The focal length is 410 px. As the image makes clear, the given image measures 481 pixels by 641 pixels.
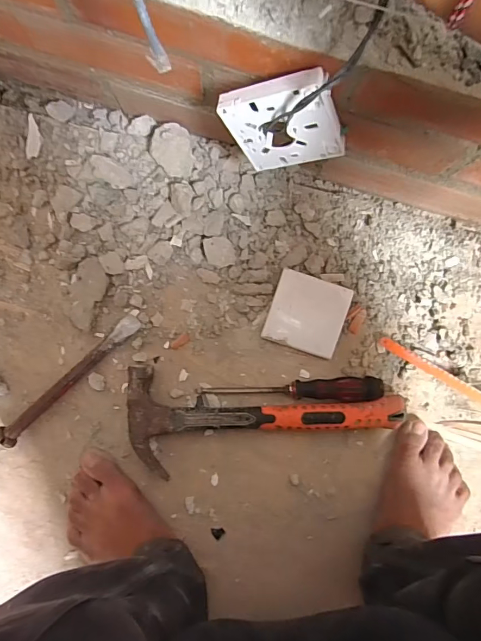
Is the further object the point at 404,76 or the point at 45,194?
the point at 45,194

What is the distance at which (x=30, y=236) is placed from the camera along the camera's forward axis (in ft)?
1.56

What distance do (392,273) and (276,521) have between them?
0.33 m

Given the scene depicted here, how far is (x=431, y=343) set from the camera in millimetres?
488

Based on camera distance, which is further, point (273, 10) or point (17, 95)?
point (17, 95)

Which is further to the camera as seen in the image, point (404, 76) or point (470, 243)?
point (470, 243)

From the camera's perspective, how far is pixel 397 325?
1.612 feet

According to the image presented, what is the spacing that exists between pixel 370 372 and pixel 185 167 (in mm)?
318

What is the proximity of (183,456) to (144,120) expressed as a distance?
15.49 inches

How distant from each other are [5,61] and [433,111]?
0.43 meters

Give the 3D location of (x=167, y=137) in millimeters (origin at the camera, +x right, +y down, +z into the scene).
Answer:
(-80, -199, 448)

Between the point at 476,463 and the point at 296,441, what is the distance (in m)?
0.21

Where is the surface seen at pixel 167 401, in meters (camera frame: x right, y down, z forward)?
(-0.087, 0.096, 0.480)

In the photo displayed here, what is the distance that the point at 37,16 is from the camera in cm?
34.8

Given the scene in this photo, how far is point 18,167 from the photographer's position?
0.47 meters

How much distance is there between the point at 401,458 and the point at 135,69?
19.36 inches

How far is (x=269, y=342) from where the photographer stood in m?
0.49

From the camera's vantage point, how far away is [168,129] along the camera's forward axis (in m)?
0.45

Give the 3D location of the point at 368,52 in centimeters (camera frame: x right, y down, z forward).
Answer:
(8.7, -18.3, 28.7)

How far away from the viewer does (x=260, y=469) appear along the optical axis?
1.599ft

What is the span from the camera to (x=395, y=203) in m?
0.50
